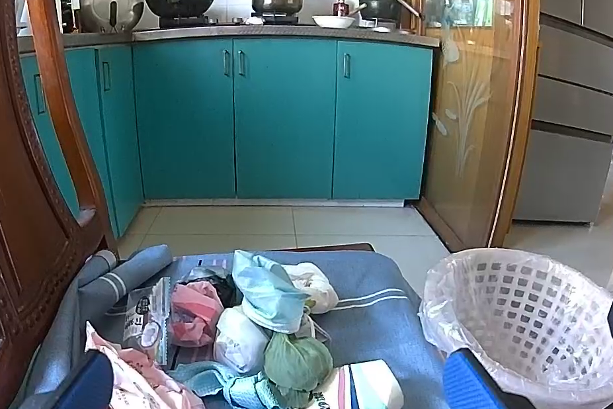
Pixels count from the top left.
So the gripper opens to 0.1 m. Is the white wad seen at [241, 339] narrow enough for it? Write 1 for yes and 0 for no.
1
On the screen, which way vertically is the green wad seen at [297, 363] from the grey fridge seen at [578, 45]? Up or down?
down
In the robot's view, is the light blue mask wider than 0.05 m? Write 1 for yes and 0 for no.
1
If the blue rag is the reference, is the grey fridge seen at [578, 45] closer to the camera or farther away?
farther
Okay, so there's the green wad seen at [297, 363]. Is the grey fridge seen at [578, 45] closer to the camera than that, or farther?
farther
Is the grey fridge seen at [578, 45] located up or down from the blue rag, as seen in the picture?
up
